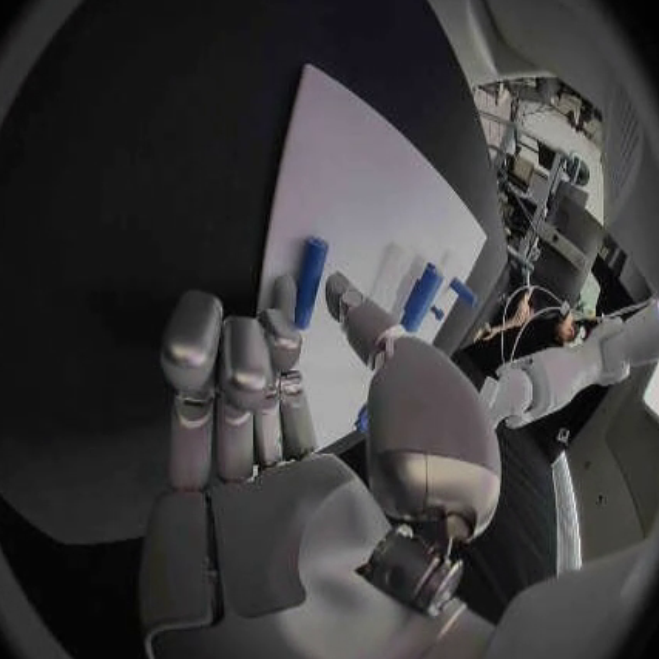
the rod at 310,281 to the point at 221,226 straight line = 63mm
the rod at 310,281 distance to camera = 137mm
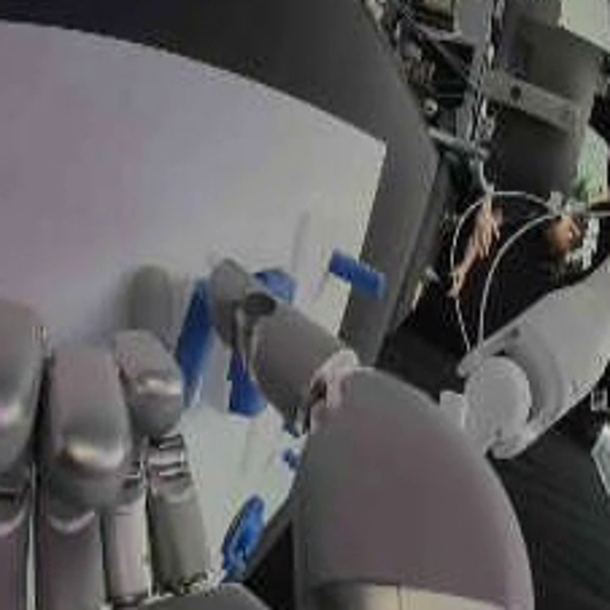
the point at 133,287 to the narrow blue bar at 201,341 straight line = 36mm
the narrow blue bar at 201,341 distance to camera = 151mm
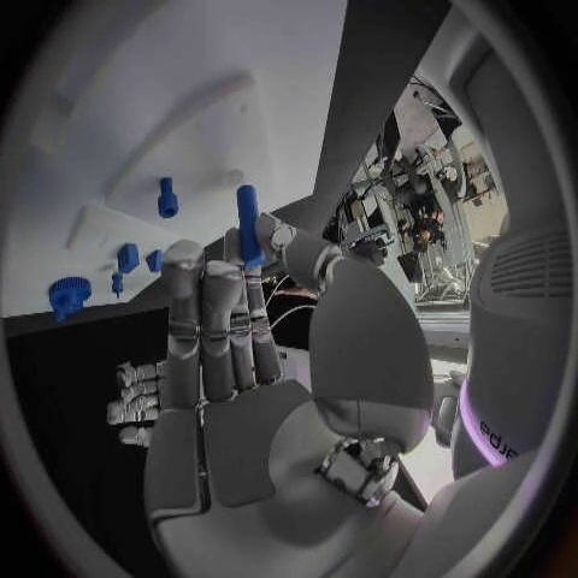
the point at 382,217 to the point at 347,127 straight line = 1414mm
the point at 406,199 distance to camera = 1784mm
